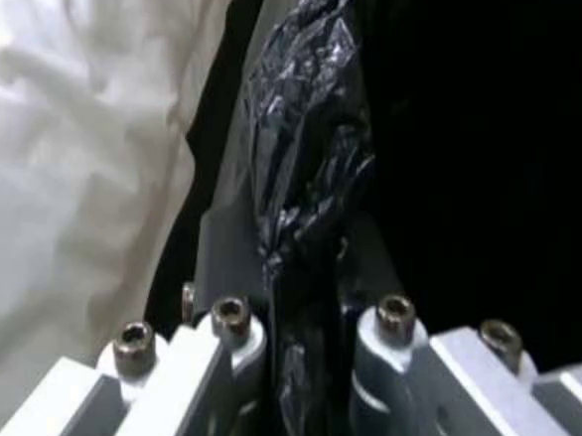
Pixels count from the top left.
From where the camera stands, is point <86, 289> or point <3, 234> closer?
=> Point <3, 234>
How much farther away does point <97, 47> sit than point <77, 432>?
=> Approximately 32.4 cm
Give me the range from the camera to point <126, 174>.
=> Approximately 38.8 cm
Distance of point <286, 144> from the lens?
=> Approximately 11.5 cm
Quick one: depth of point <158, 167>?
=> Approximately 43.3 cm
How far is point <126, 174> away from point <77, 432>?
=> Approximately 33.5 cm
